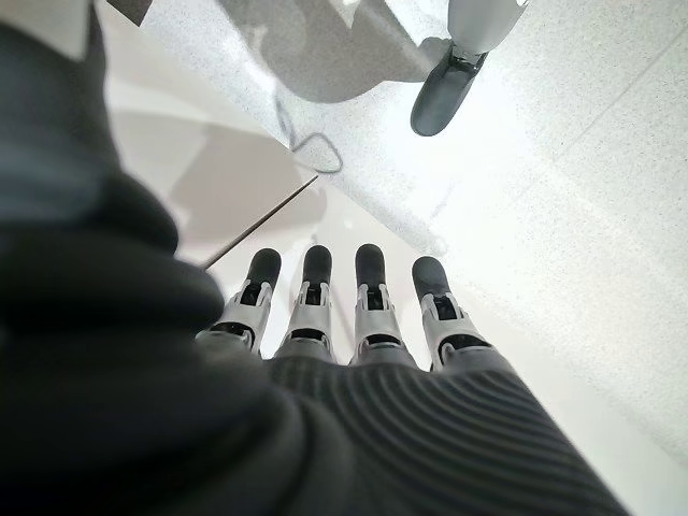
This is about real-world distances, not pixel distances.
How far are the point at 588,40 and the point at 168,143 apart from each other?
0.598m

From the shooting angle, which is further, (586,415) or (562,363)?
(562,363)

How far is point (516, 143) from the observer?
520 millimetres

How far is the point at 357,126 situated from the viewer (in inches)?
21.45

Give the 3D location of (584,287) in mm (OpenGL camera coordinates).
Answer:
(493, -50, -587)

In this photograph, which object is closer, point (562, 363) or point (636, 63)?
point (636, 63)

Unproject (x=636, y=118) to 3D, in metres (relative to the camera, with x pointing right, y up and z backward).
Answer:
(0.490, 0.218, -0.477)

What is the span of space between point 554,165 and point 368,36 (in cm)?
36.6

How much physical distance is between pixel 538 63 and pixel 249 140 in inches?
17.55

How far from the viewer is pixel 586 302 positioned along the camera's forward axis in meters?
0.596

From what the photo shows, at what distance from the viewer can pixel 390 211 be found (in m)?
0.589

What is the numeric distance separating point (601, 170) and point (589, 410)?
0.384 m

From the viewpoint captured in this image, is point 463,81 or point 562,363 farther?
point 562,363

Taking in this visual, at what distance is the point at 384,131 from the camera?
0.542 meters

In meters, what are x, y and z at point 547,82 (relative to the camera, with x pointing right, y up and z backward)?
(0.351, 0.272, -0.482)

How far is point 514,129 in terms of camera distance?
20.20 inches

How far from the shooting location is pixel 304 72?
1.728 feet

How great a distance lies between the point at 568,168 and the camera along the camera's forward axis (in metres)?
0.521

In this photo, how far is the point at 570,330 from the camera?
0.622 m

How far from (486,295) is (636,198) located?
11.05 inches

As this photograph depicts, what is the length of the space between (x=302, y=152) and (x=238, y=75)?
0.538 ft
